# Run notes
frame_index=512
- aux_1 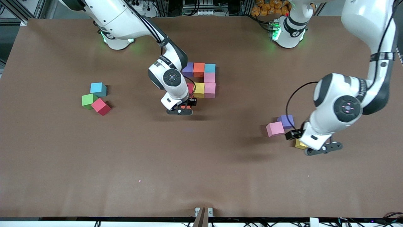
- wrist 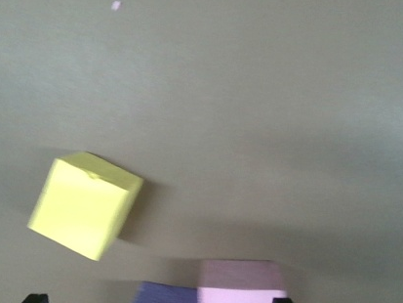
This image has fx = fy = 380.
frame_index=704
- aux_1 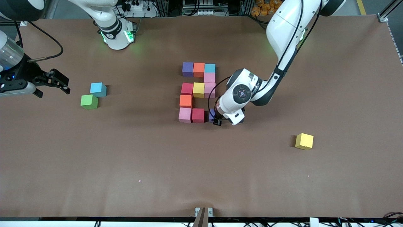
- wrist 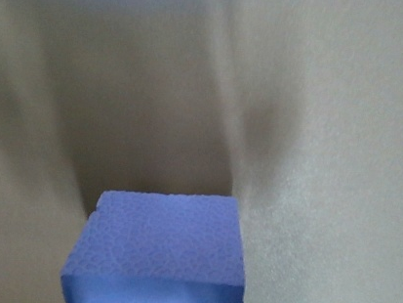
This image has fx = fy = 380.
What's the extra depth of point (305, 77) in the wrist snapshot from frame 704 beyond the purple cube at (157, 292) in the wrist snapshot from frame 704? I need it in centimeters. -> Looks like 4.0 centimetres.
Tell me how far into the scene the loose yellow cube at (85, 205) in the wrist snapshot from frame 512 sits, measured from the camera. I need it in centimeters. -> 28.5 centimetres or so.
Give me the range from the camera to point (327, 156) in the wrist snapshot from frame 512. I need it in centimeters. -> I'd estimate 32.9 centimetres.
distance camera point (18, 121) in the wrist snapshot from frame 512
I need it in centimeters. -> Its depth is about 33.9 centimetres.
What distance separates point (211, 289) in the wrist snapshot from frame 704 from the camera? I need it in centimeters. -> The camera is 11.3 centimetres from point (211, 289) in the wrist snapshot from frame 704.
